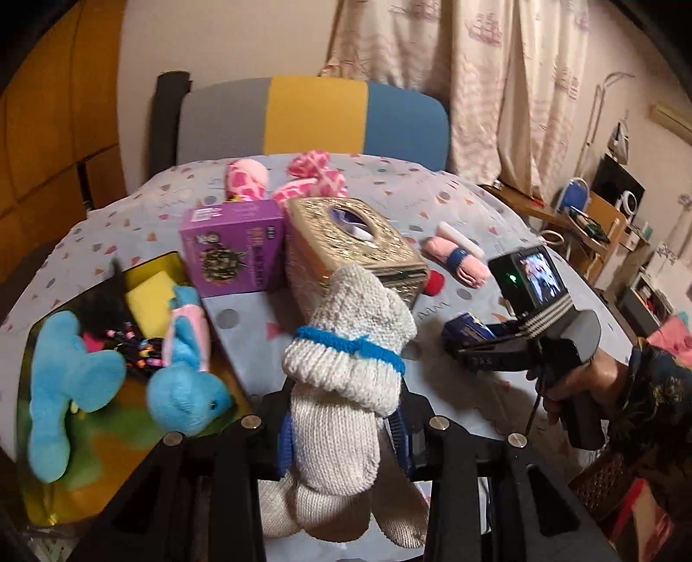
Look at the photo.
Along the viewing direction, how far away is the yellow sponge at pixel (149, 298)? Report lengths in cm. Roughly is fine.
26 centimetres.

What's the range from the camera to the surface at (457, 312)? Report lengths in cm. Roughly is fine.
36 centimetres.

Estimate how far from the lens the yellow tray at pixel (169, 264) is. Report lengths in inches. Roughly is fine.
12 inches.

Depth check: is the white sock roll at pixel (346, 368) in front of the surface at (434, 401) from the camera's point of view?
Yes.

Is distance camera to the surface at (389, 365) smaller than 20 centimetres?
Yes.

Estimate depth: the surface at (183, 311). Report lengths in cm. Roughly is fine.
21 centimetres.

